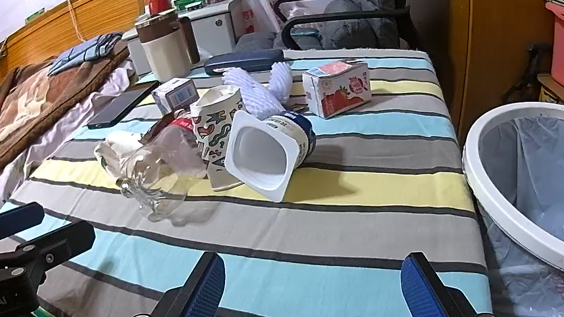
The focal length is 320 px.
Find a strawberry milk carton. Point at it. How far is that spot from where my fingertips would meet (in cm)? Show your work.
Where the fingertips would meet: pixel (311, 266), depth ≈ 12.9 cm
Strawberry milk carton: pixel (336, 88), depth ≈ 35.2 cm
Ahead = object depth − fingertip depth = 35.2 − 12.9 = 22.3 cm
Right of the fingertips ≈ 3.0 cm
Down from the fingertips ≈ -13.9 cm
Straight-line distance = √(ahead² + right² + down²) = √(22.3² + 3.0² + (-13.9)²) = 26.4 cm
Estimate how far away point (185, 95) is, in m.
0.324
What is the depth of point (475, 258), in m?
0.193
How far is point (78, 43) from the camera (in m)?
1.195
